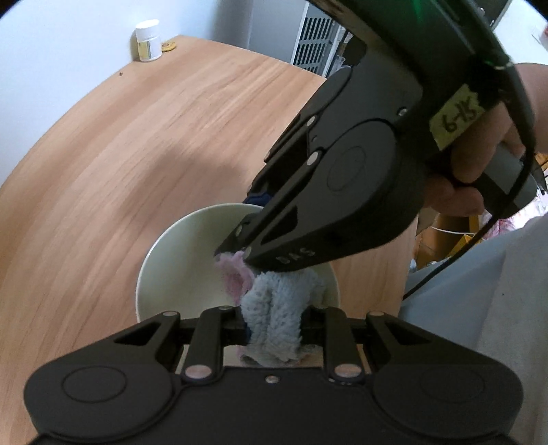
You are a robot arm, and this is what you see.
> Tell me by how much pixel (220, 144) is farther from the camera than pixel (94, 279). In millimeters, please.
Around 83mm deeper.
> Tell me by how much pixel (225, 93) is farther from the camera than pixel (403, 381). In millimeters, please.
Around 254mm deeper.
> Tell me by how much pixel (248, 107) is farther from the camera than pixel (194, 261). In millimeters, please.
Around 123mm deeper.
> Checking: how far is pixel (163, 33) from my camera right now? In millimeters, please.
It's about 334mm away.
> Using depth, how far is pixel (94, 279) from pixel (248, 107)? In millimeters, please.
Straight line: 262mm.
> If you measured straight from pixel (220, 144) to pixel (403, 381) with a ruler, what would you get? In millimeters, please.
Straight line: 267mm.
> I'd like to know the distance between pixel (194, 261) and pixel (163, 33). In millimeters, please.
Just about 441mm.
